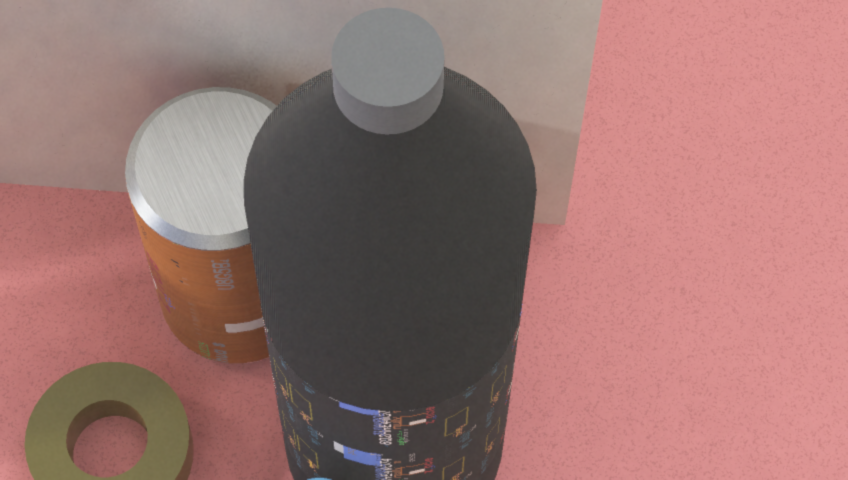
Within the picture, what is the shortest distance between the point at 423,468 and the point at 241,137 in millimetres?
137

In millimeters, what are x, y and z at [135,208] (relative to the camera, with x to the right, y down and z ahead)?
(-104, -11, 738)

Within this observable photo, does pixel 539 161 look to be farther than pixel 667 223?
No

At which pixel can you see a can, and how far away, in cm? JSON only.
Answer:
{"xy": [201, 219], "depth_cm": 73.2}

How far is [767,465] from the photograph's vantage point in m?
0.824

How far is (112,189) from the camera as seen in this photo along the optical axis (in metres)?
0.870

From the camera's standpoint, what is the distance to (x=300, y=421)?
71.9cm

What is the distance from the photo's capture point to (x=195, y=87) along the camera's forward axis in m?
0.780

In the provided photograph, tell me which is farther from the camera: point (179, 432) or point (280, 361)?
point (179, 432)

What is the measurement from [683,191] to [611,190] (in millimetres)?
31

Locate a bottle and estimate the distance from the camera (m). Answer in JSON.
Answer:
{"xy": [391, 259], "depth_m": 0.583}

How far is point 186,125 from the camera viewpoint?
2.452ft

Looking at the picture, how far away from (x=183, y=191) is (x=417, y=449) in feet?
0.415

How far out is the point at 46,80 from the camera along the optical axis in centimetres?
78.5

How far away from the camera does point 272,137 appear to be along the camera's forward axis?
0.603 m

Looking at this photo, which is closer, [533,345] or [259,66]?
[259,66]

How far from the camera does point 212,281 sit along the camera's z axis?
0.757 m

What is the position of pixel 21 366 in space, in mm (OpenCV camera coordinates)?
(-164, 52, 838)

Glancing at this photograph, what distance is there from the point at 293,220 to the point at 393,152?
0.149 ft
